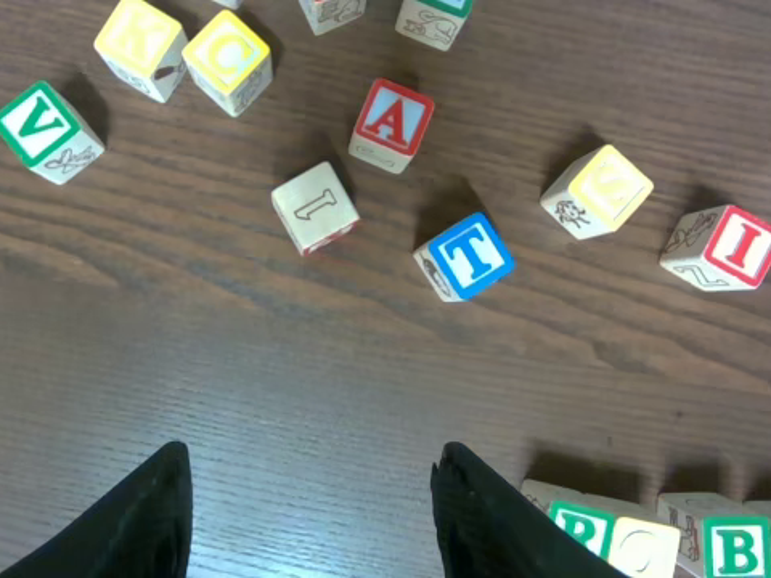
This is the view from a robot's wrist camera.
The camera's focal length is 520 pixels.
### Suppose someone at the camera is told the wooden cube at (x=314, y=206) is leftward of the block at (x=50, y=137). Were they told the truth?
no

### If the wooden cube at (x=314, y=206) and the block at (x=50, y=137) were packed in a box in reverse order from how the photo shows them, which side would the wooden cube at (x=314, y=206) be on, left or right?
left

